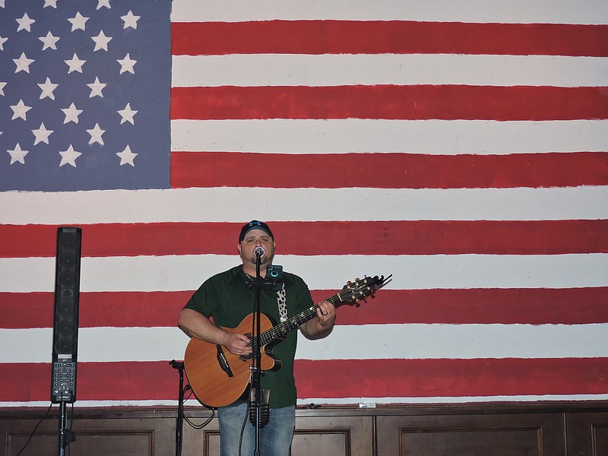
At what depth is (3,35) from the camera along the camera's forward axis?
4242mm

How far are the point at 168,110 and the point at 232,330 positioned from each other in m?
1.52

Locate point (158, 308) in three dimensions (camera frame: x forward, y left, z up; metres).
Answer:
(3.99, 0.84, -0.47)

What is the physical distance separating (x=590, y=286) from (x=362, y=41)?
2.00 meters

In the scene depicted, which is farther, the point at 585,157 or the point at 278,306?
the point at 585,157

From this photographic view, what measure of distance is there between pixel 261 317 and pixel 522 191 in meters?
1.83

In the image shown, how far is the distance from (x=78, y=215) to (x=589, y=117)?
3.14 meters

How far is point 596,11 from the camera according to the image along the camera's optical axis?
431cm

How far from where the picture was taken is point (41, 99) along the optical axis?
165 inches

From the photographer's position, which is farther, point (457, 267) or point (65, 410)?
point (457, 267)

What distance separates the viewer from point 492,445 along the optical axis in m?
3.90

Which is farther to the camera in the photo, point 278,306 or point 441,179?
point 441,179

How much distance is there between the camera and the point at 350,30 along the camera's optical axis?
4.23m

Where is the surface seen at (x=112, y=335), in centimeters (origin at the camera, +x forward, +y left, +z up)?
(397, 111, -62)

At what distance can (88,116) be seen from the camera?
4.16m

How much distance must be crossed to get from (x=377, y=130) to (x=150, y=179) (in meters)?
1.39

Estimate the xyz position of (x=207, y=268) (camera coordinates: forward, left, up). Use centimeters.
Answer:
(402, 56, -24)

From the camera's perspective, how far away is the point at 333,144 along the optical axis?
13.5ft

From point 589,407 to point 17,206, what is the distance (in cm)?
353

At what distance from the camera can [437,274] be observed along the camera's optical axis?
4.04 meters

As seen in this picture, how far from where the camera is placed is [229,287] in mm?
3531
